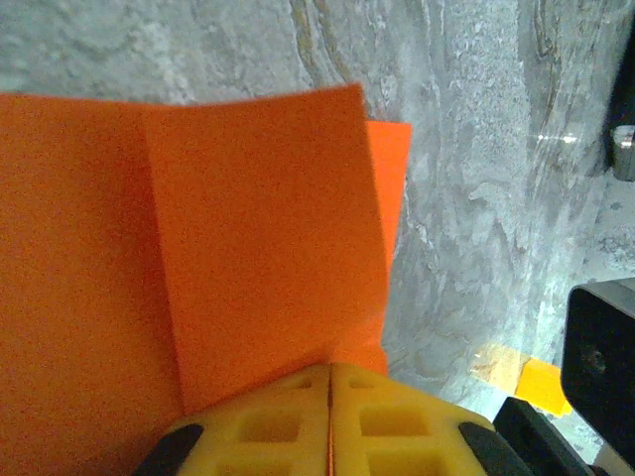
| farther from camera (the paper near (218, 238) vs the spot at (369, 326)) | The spot at (369, 326). |
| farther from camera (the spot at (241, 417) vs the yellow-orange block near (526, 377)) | The yellow-orange block near (526, 377). |
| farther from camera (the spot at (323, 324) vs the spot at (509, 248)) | The spot at (509, 248). |
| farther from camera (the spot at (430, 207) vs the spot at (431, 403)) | The spot at (430, 207). |
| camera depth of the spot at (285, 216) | 6.8 cm. |
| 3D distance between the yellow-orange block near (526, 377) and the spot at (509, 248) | 21.0 cm. |
